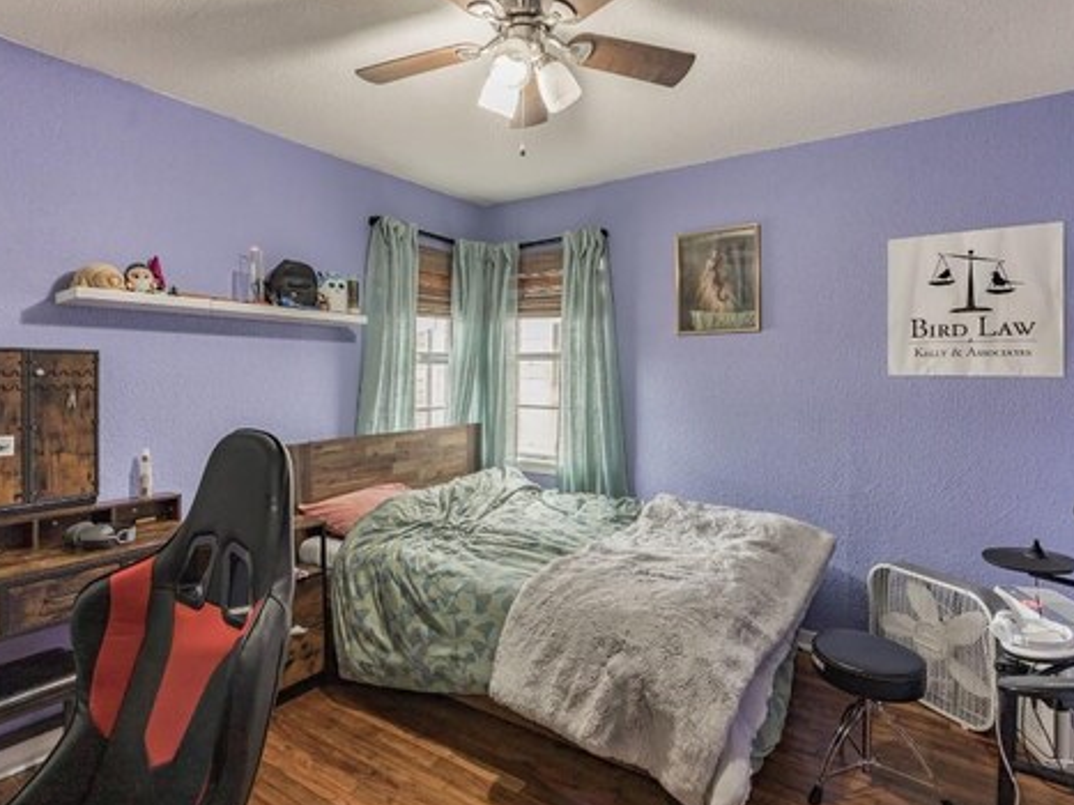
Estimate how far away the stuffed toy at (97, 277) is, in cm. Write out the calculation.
Endpoints: (71, 274), (124, 277)
Real size: about 20.3 cm
Size in the image = sqrt((124 - 71)^2 + (277 - 274)^2) = 53 px
Focal length: about 620 px
Depth = focal length * real size / size in the image = 620 * 20.3 / 53 = 237.5 cm
